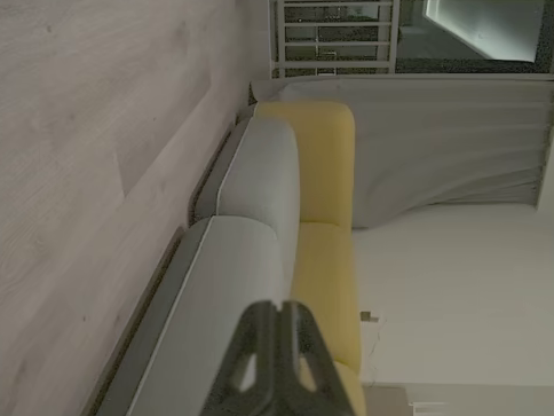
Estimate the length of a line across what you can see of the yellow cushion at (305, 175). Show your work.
True size ≈ 67.5 cm
Opposite edges: (305, 102), (305, 221)
Size in the image = 221 - 102 = 119 px
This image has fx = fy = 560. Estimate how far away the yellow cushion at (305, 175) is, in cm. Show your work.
Distance = focal length × true size / size in the image = 560 × 67.5 / 119 = 317.6 cm
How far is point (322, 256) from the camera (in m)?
2.90
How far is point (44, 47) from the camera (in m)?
1.01
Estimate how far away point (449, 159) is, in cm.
394.6
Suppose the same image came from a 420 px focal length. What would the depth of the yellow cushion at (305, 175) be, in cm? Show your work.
Distance = focal length × true size / size in the image = 420 × 67.5 / 119 = 238.2 cm
